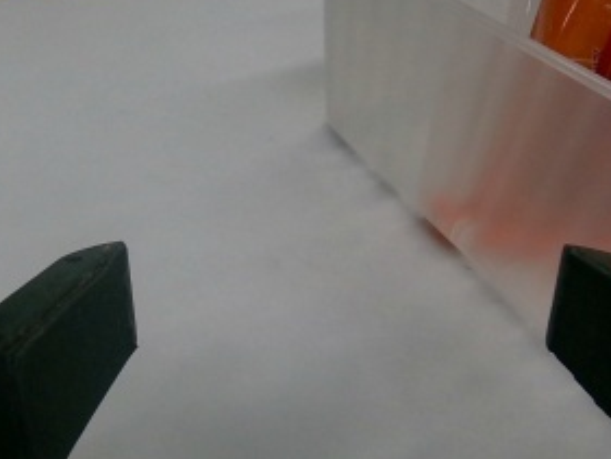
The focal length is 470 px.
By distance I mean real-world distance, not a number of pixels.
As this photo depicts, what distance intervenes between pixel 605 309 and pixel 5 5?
0.390 meters

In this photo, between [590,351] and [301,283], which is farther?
[301,283]

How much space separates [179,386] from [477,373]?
0.100 m

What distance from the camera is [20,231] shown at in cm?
18.8

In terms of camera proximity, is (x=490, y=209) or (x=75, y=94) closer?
(x=490, y=209)

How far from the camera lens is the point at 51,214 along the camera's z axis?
0.195 meters

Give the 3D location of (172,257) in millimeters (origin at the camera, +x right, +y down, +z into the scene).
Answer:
(-52, 11, 184)

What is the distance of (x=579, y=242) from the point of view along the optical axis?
0.138m

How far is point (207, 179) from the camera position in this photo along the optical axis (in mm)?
216

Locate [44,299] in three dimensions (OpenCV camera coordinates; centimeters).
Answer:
(-4.0, 1.1, 7.0)

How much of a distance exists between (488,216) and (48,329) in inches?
5.69

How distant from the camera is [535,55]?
12.7 cm

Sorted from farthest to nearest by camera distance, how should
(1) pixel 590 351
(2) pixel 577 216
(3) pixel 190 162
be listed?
(3) pixel 190 162 > (2) pixel 577 216 > (1) pixel 590 351

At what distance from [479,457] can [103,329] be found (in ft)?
0.391

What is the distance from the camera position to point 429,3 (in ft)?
0.497

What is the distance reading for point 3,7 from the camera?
0.315 metres

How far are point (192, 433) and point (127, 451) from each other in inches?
0.76

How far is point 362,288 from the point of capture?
0.181m

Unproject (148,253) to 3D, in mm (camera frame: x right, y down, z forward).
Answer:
(-62, 9, 185)

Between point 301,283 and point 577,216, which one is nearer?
point 577,216

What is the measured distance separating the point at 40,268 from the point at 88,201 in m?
0.038

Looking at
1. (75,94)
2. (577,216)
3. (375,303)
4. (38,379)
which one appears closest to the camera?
(38,379)

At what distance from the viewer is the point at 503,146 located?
0.149 metres
